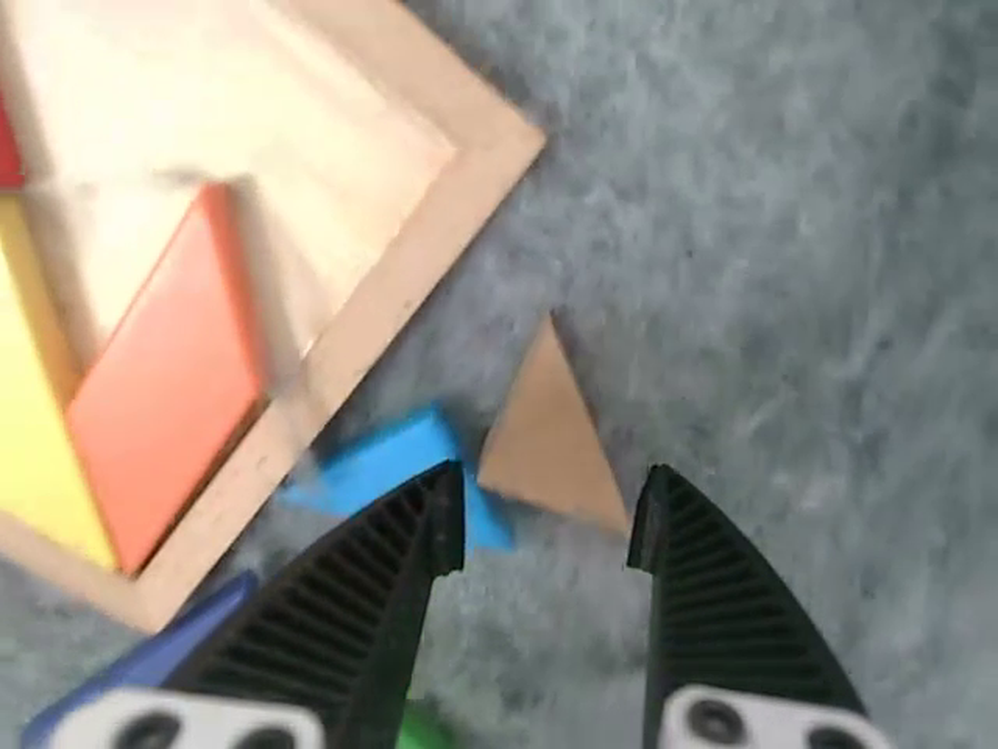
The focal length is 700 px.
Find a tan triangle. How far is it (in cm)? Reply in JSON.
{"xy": [546, 461], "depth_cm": 13.7}
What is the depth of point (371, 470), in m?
0.134
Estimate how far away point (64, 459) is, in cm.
12.7
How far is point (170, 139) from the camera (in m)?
0.118
